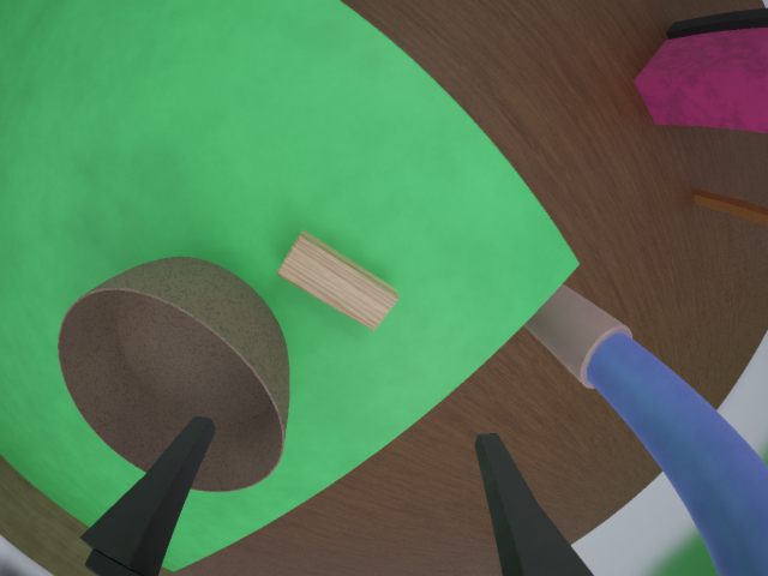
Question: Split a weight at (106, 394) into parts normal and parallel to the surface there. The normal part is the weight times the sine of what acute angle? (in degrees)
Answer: 3°.

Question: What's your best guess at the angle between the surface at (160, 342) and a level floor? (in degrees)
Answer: 0°.

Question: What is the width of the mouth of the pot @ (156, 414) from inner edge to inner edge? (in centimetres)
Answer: 19 centimeters.

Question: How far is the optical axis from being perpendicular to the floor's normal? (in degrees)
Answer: 67°.

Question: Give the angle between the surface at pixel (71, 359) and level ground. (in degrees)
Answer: 89°.

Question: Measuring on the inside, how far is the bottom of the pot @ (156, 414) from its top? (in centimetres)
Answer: 9 centimeters.

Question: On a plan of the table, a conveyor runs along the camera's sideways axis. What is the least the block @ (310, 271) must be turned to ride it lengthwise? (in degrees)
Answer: 36°.

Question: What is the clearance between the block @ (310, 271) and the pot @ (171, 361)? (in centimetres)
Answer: 3 centimeters.

